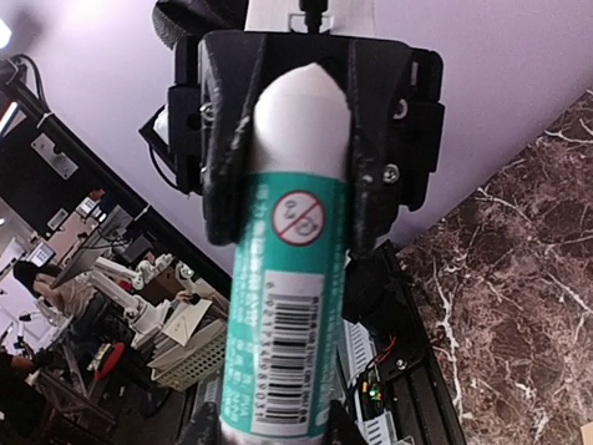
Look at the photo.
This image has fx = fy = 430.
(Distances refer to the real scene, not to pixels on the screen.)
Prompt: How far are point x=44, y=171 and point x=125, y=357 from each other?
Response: 232.0 cm

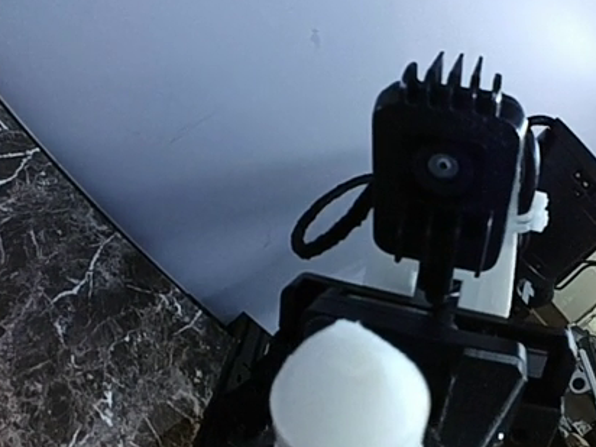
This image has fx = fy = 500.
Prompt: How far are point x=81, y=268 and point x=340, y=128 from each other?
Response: 39.7 cm

